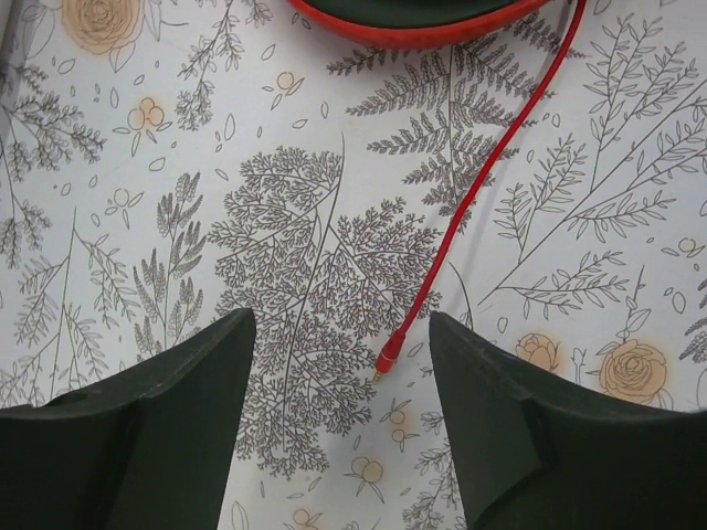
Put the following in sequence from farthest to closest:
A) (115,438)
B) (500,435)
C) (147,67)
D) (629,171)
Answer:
(147,67)
(629,171)
(500,435)
(115,438)

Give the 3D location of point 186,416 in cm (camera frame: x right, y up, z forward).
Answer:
(-3.3, -3.0, 8.9)

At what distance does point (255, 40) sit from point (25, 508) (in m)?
0.186

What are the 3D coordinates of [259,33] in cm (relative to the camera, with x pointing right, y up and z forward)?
(-3.7, 10.2, 18.5)

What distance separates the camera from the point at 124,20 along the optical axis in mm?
193

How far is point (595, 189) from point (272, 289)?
14.4 centimetres

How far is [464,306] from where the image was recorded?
7.39 inches

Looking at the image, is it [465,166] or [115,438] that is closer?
[115,438]

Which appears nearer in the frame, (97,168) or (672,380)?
(672,380)

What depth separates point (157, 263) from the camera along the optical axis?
8.06 inches

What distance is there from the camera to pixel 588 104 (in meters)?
0.171

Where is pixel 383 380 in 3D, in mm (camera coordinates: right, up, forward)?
(18, -51, 197)

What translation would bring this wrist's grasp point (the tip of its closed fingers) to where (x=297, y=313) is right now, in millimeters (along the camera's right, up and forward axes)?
(-20, -2, 49)

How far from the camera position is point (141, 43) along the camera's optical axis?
0.193 metres

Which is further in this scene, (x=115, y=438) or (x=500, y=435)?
(x=500, y=435)

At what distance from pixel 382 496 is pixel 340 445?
0.032 meters

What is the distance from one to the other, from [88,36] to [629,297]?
0.865 feet

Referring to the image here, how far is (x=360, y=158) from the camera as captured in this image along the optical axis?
0.186 m

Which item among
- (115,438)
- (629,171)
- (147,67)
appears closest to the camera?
(115,438)

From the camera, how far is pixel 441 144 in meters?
0.181

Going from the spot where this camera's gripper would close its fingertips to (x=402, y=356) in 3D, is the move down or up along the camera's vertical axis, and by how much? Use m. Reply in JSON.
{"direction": "down", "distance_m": 0.021}

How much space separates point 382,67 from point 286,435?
172mm

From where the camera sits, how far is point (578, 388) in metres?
0.084

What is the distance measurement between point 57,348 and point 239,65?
0.545ft

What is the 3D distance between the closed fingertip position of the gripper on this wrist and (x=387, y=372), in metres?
0.059

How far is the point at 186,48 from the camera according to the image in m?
0.190

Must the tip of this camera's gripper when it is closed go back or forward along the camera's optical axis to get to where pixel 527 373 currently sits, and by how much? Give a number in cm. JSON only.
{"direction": "back", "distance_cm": 5.9}
